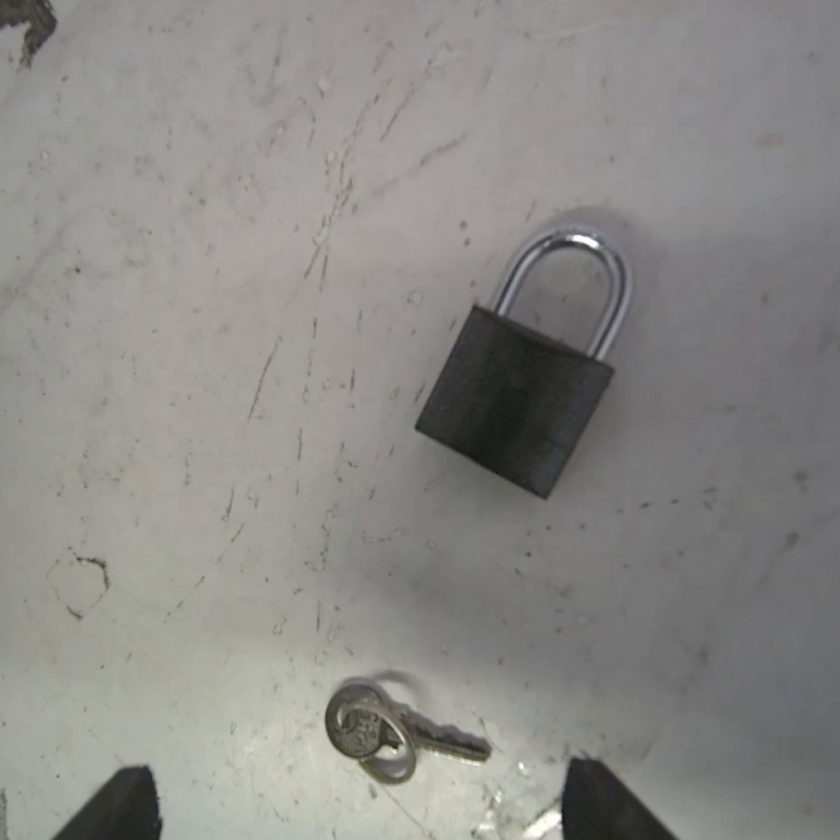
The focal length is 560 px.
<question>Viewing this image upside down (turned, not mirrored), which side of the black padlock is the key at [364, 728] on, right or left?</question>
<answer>Right.</answer>
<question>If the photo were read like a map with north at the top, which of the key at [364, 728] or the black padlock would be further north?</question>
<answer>The black padlock.</answer>
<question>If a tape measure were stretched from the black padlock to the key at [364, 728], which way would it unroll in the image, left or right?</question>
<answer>Left.</answer>
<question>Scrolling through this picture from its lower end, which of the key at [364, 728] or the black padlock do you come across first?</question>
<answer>The key.</answer>
